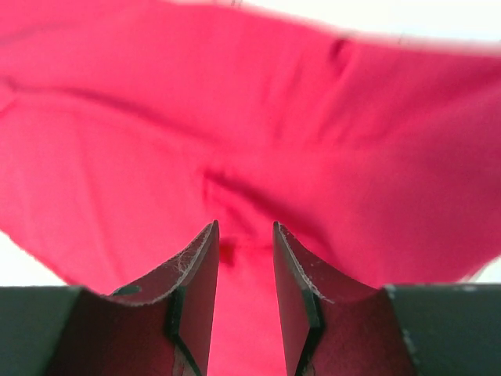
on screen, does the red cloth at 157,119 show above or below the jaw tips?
above

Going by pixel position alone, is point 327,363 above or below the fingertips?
below

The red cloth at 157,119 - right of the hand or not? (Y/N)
N

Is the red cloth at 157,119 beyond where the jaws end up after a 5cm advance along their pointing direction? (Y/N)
Y

